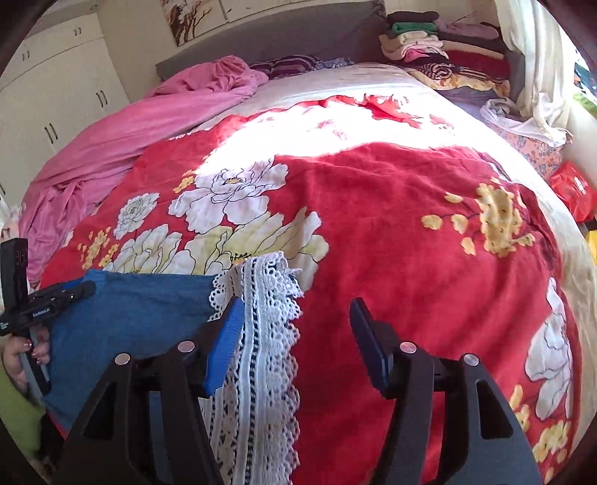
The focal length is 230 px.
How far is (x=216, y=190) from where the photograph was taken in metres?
0.286

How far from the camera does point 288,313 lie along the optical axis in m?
0.129

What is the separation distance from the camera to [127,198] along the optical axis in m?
0.360

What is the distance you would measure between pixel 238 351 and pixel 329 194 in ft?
0.528

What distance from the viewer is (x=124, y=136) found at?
0.540 metres

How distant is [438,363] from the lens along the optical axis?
6.6cm

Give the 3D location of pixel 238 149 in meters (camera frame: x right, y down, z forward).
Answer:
(-0.102, -0.168, 0.371)

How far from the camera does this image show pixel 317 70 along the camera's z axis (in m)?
1.243

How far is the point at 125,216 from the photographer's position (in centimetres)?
32.1

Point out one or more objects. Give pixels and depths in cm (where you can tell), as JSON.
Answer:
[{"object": "pink duvet", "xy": [149, 123], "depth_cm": 58.8}, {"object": "pants", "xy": [137, 317], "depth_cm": 16.1}, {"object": "lace hem", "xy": [261, 335]}]

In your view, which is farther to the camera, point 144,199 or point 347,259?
point 144,199

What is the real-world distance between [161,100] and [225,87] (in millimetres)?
346

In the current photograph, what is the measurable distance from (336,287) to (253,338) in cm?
6.2

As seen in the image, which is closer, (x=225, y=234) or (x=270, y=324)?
(x=270, y=324)

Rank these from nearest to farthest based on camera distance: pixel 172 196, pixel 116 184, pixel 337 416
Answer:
1. pixel 337 416
2. pixel 172 196
3. pixel 116 184

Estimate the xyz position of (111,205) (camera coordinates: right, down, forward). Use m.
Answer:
(-0.423, -0.089, 0.390)

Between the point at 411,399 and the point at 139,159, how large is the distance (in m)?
0.800

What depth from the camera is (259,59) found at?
1.424 meters
